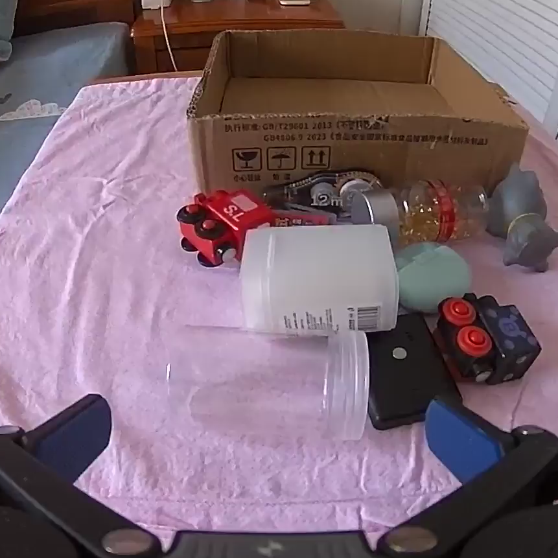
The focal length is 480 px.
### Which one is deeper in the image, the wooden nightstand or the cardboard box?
wooden nightstand

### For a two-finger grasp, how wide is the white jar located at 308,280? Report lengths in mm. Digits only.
81

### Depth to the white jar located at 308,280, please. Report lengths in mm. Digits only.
246

